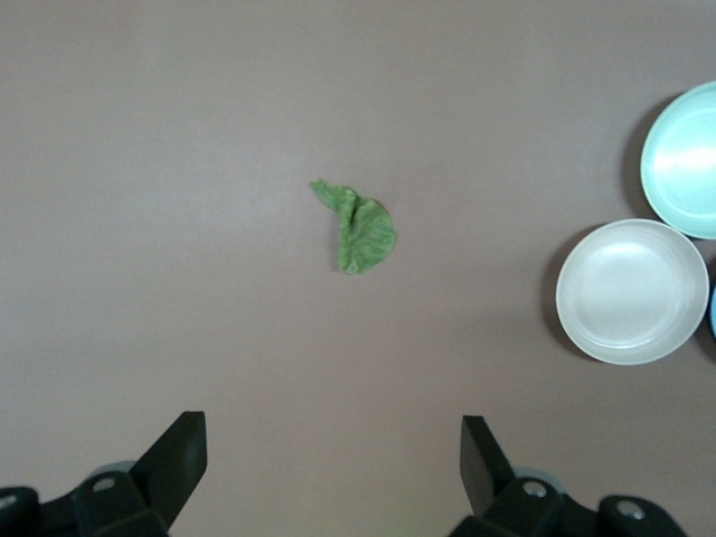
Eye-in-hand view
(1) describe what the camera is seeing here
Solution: A crinkled green leaf lies on a plain greyish-beige surface, with round dishes at the right edge and two black gripper fingers at the bottom.
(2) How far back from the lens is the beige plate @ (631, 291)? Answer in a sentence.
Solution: It's roughly 59.0 centimetres from the lens.
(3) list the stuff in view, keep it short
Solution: green leaf, round dishes, gripper fingers
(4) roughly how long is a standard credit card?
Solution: A standard credit card is about 8.6 cm long.
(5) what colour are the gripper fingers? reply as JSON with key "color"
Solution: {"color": "black"}
